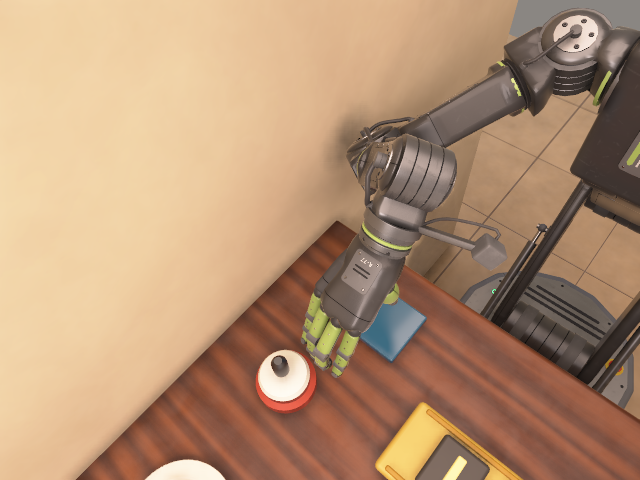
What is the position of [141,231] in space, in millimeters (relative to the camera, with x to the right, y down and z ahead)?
(-203, -10, 556)

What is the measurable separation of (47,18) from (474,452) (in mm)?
703

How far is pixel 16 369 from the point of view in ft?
1.712

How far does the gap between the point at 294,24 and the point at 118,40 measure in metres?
0.225

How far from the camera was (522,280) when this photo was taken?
1.318m

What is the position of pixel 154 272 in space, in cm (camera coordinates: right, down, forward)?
(-20.8, 4.1, 61.2)

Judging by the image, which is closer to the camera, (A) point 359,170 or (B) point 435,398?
(A) point 359,170

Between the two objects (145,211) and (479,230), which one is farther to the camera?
(479,230)

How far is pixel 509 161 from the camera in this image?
6.941ft

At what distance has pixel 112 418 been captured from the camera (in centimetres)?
71.7

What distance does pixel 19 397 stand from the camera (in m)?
0.548

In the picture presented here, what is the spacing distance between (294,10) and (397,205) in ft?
0.845

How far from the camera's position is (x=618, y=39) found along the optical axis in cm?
65.1

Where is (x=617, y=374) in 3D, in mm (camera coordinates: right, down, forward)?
(823, 372, 1350)

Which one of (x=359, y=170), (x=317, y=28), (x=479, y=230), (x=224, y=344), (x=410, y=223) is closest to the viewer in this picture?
(x=410, y=223)

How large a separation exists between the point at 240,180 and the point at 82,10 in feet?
0.978

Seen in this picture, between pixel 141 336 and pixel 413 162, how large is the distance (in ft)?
1.440

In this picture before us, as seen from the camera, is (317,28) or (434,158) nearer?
(434,158)

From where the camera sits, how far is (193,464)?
717mm

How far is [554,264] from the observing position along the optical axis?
1829mm

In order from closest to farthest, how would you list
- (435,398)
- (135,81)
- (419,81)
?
(135,81), (435,398), (419,81)

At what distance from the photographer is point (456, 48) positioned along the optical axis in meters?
0.956

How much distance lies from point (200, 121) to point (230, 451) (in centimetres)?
49.0
